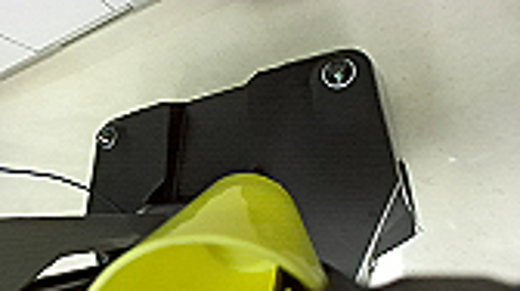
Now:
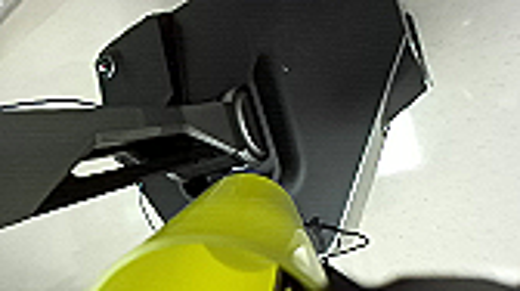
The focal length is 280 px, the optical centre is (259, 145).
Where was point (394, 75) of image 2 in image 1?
[382, 219]
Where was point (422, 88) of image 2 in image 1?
[412, 233]
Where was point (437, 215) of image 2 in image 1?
out of view
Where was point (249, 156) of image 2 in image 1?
hidden
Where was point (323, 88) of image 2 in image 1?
[312, 214]
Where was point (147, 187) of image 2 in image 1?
hidden
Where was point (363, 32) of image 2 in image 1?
[356, 170]
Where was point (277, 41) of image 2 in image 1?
[274, 158]
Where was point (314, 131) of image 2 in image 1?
hidden
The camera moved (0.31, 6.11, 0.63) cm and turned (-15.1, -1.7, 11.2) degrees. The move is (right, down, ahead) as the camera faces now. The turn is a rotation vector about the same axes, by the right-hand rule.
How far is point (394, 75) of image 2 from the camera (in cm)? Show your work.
Same point in image 1: (382, 219)
Lens distortion: small
Corrected for the turn = (382, 219) rotated by (15.1, 1.7, -11.2) degrees = (394, 119)
Shift in y = 119 − 75 = 44 px
Pixels from centre = 119 − 145 = -26 px
Depth = (focal length × move down − pixels from centre × move ahead) ÷ shift = (280 × 6.11 − (-26) × 0.63) ÷ 44 = (1710.8 − (-16.38)) ÷ 44 = 1727.18 ÷ 44 = 39.3 cm
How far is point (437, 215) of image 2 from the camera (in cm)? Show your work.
Same point in image 1: out of view, so can't triangulate
Depth by eye ≈ 65.9 cm
